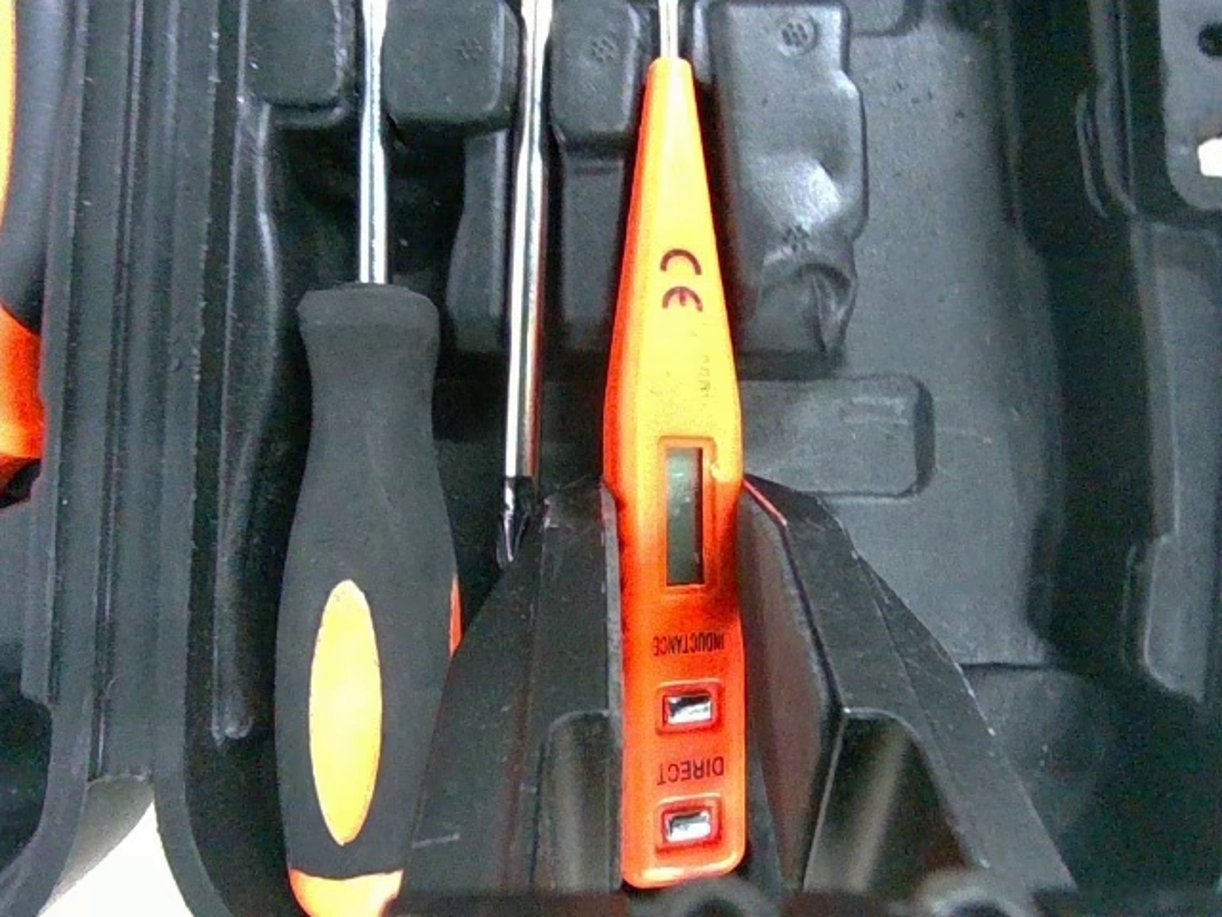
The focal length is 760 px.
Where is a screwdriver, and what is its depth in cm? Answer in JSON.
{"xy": [673, 419], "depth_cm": 9.2}
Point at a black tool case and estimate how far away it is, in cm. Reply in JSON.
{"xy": [982, 352], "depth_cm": 11.6}
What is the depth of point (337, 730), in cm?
9.2
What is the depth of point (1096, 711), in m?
0.11
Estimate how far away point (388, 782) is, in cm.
9.2
